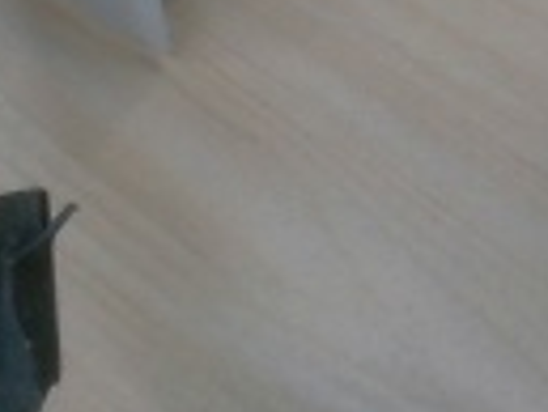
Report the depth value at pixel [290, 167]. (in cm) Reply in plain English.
Somewhere near 15.4 centimeters.
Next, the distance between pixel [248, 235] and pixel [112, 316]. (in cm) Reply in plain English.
Roughly 2.5 centimeters.
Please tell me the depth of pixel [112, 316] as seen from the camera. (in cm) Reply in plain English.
I'd say 14.2 centimeters.
